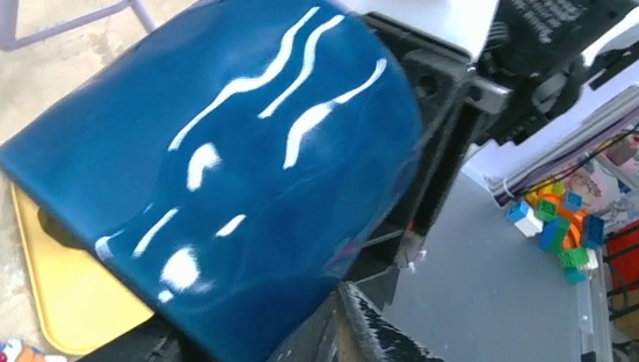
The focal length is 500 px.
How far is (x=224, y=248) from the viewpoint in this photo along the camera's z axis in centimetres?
9.6

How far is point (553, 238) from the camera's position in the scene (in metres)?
0.948

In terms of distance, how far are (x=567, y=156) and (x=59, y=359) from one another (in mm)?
832

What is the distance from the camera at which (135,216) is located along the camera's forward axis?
8.9 centimetres

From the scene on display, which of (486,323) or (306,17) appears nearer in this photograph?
(306,17)

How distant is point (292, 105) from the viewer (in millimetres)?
104

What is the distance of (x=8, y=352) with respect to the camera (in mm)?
388

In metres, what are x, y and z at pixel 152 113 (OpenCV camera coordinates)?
(-0.032, -0.013, 0.095)

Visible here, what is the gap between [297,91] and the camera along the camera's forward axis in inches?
4.13

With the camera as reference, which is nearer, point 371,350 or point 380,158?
point 371,350

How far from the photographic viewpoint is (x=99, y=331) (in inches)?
18.45

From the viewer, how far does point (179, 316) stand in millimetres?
91

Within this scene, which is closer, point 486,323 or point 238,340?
point 238,340

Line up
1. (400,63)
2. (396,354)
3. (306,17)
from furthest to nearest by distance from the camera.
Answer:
(400,63) → (306,17) → (396,354)

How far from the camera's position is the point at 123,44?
68.5cm

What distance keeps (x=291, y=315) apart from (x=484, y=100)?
4.85 inches

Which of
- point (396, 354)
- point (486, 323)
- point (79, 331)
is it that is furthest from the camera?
point (486, 323)

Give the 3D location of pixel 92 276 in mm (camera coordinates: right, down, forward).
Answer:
(-231, 97, 493)

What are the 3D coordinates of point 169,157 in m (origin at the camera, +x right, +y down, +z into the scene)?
(-0.028, -0.004, 0.093)

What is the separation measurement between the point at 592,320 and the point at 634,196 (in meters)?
0.297

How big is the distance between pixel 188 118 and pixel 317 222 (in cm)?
3.5

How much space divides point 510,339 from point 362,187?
0.768 m

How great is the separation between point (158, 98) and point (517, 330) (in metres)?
0.832
